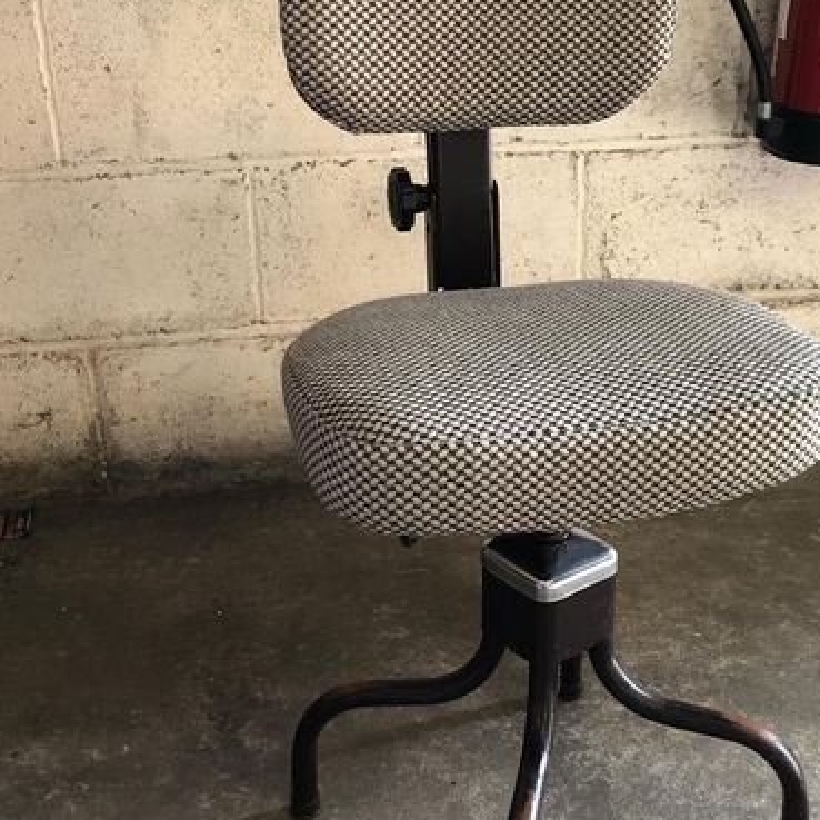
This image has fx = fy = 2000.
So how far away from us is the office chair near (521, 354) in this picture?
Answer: Around 149 cm
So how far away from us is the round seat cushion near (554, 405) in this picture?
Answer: Around 140 cm
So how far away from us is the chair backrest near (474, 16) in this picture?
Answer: Around 166 cm
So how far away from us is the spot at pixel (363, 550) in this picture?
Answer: Around 220 cm
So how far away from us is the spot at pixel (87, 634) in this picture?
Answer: Around 202 cm
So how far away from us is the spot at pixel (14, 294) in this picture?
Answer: Around 221 cm
